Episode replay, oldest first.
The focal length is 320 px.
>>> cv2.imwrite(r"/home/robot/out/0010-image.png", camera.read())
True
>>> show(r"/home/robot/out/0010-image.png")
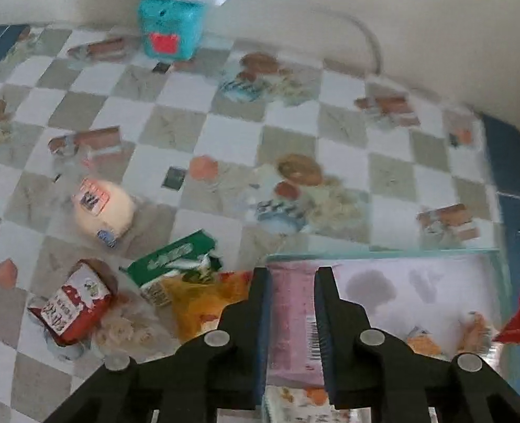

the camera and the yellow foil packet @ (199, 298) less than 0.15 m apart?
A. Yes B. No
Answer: B.
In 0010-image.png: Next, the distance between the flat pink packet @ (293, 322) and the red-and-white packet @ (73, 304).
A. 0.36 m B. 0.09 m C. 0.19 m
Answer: C.
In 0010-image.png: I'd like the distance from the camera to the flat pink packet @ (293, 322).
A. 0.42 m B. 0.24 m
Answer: B.
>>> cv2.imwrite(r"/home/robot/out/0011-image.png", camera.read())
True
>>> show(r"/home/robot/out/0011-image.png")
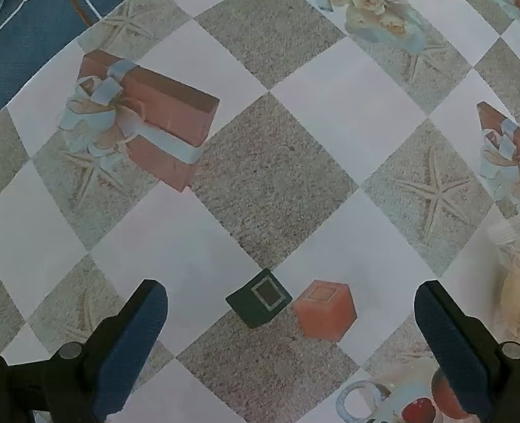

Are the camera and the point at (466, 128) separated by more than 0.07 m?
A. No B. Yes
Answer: B.
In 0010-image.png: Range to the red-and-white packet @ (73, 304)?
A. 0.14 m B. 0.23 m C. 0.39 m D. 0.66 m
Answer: B.
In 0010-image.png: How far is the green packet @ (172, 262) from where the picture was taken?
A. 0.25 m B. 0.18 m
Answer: A.
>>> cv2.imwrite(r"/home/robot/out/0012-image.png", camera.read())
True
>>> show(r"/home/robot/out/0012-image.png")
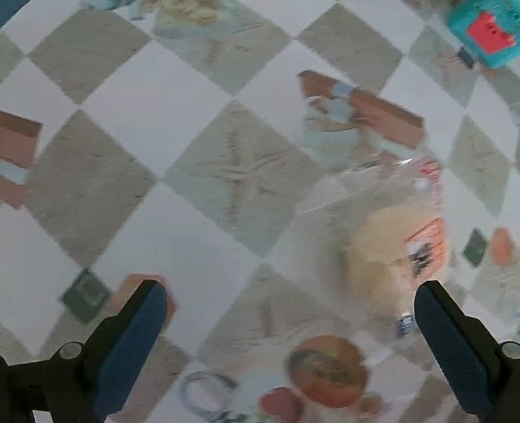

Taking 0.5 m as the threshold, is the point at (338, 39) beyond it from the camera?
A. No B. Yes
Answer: A.
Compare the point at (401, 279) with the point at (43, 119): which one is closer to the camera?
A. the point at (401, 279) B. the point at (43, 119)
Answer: A.
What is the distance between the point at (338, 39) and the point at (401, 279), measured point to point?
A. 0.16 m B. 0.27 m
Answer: A.
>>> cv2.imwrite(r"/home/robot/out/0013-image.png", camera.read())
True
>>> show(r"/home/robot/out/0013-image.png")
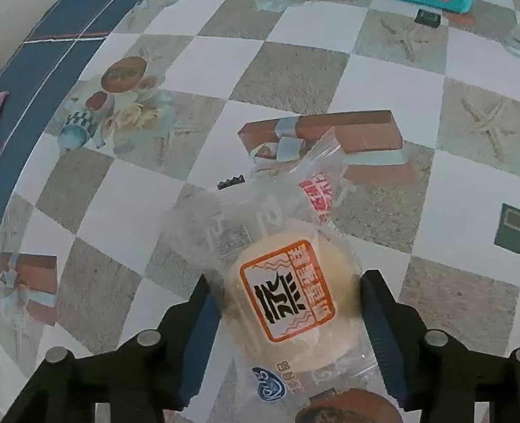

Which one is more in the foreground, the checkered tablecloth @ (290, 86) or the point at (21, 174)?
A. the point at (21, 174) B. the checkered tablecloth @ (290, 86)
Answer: B.
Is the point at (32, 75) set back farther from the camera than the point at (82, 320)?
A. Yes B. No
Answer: A.
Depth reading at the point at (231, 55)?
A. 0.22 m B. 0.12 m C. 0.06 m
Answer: A.
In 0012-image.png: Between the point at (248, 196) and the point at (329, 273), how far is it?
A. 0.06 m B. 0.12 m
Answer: A.
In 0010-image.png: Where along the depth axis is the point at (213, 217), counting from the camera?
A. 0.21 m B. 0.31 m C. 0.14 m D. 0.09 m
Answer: B.
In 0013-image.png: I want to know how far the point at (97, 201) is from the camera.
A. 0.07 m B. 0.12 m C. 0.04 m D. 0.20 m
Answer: D.
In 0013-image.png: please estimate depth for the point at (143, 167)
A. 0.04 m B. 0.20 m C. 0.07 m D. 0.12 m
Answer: B.
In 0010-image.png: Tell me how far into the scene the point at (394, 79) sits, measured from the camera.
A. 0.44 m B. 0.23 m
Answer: A.
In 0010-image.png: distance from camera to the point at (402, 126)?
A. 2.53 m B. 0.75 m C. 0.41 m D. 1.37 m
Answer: C.
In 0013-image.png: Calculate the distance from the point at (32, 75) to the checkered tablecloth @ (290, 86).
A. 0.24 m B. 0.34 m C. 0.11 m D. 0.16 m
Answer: B.
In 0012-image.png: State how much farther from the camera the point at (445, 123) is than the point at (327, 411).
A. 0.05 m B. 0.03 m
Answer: A.
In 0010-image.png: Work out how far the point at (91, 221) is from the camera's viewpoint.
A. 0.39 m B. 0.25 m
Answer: B.
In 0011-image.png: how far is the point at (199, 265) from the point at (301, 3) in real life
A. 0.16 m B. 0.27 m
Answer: A.
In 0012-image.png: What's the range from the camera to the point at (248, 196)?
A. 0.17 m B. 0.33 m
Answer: A.
